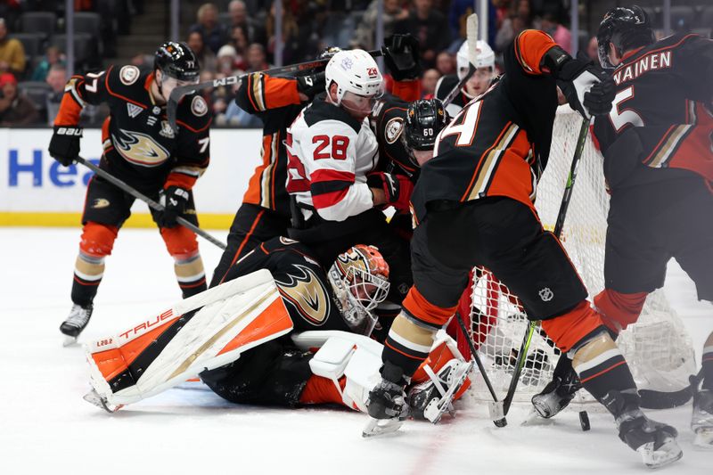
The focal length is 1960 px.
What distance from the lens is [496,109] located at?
4.70 meters

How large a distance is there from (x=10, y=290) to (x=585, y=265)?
4432 millimetres

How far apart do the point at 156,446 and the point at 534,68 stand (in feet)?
4.27

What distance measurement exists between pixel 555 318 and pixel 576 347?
0.09 meters

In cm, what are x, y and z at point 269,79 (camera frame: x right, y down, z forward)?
(-30, -54, 670)

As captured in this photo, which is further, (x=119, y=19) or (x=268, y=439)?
(x=119, y=19)

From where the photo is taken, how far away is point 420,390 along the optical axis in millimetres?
5145

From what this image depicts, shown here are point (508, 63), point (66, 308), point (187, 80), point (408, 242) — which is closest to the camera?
point (508, 63)

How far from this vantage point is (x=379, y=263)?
575 cm

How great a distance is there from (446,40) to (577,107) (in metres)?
10.8

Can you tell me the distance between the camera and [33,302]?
9.18m

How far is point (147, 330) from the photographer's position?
18.0 ft

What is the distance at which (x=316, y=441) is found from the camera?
486 centimetres

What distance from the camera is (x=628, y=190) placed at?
513 centimetres

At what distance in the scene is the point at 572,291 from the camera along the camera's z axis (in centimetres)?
443

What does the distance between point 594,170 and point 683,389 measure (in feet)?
2.89

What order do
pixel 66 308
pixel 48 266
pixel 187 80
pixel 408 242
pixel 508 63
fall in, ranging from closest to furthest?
pixel 508 63 → pixel 408 242 → pixel 187 80 → pixel 66 308 → pixel 48 266

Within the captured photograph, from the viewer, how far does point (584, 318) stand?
4445 millimetres

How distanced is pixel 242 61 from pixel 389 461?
38.6 ft

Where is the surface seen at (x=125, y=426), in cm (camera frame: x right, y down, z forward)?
(-61, 50, 516)

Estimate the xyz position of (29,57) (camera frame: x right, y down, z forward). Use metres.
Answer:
(-2.84, -1.57, 17.02)

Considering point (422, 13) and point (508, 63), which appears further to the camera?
point (422, 13)
